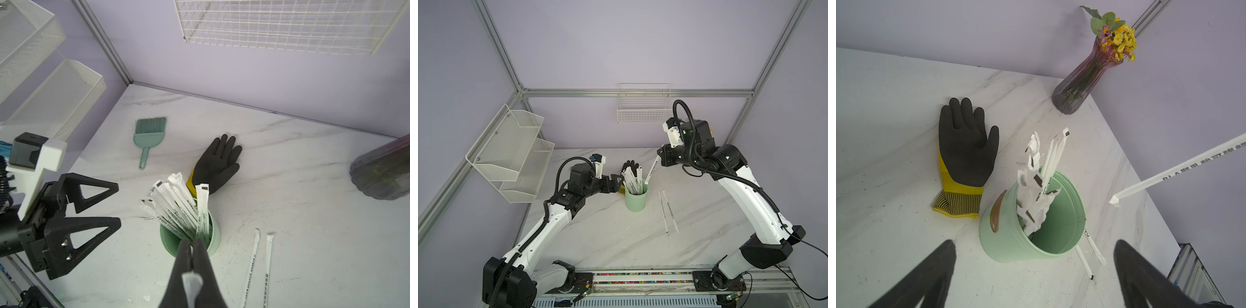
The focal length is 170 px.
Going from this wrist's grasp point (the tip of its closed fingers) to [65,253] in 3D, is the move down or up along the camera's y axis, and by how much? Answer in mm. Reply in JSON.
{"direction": "down", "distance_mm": 60}

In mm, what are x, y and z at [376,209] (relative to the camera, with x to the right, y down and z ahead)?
(386, 118, 429)

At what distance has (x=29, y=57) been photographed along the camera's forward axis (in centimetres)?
35.3

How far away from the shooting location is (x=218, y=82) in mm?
594

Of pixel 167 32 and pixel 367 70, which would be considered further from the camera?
pixel 167 32

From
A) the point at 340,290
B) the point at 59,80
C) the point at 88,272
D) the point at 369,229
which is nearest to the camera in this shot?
the point at 340,290

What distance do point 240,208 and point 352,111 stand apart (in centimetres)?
38.1

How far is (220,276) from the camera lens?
41.2cm

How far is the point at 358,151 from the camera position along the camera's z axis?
0.489 m

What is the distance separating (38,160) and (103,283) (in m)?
0.409

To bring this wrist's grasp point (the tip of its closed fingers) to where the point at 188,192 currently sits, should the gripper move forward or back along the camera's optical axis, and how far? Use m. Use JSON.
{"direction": "forward", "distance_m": 0.230}

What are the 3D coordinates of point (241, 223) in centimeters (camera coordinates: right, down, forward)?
(9.1, 16.5, 45.3)

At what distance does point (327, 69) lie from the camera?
42.8cm

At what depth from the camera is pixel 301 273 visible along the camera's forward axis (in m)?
0.396

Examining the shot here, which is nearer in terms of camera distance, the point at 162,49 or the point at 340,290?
the point at 340,290

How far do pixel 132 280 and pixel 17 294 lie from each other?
14.12 inches

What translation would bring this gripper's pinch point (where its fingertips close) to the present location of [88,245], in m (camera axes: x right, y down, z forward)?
(-0.142, 0.060, 0.113)

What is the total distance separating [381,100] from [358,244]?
0.313 meters

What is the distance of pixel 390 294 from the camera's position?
1.205 ft

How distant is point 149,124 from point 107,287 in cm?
46.9

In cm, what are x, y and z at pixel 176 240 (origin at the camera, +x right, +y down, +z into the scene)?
(-6.1, 16.6, 35.7)

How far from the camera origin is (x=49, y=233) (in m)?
0.172

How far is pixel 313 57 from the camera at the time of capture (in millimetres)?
417

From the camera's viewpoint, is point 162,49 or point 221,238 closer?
point 221,238

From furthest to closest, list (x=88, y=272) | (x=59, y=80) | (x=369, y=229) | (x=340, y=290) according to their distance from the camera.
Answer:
(x=59, y=80) → (x=88, y=272) → (x=369, y=229) → (x=340, y=290)

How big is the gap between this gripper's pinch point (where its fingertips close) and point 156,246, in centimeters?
42.2

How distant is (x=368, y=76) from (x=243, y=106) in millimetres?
305
